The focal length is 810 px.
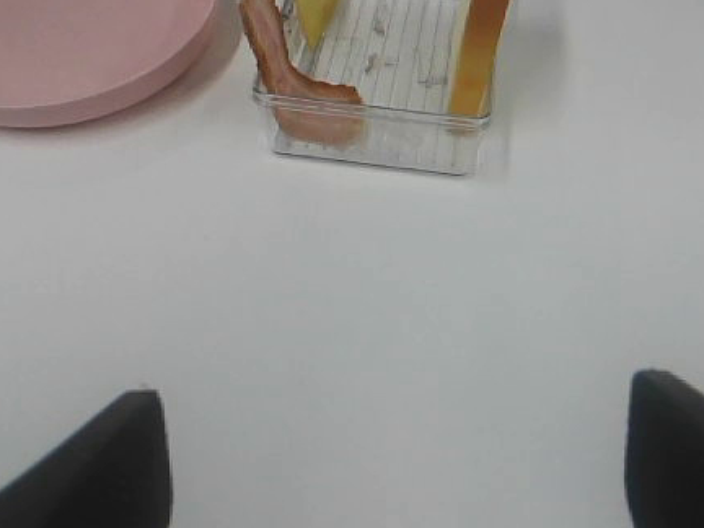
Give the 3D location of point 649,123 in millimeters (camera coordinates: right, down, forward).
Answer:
(181, -86, 488)

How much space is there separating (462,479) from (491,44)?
0.733 ft

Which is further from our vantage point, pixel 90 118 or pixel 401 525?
pixel 90 118

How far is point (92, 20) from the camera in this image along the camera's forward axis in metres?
0.54

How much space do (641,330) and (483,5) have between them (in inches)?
7.19

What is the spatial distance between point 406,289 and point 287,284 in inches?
2.39

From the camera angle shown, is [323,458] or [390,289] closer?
[323,458]

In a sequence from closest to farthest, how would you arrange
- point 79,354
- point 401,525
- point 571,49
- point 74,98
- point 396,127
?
point 401,525 → point 79,354 → point 396,127 → point 74,98 → point 571,49

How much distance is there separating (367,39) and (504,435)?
28.9cm

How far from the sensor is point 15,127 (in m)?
0.48

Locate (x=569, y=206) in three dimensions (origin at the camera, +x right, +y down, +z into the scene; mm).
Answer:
(121, -32, 449)

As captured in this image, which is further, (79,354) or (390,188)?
(390,188)

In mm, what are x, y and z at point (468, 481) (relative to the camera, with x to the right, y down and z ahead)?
(51, 94, 356)

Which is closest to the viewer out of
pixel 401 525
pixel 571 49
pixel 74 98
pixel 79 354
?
pixel 401 525

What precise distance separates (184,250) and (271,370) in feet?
0.29

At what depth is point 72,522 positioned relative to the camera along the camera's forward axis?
3.50 inches

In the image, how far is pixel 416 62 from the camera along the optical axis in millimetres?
525

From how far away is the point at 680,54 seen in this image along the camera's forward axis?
0.52 meters

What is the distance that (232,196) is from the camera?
45.4cm

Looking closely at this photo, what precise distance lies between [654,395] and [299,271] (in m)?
0.32

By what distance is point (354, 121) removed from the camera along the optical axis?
0.44m

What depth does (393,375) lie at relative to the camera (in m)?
0.39

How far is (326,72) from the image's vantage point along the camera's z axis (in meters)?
0.52
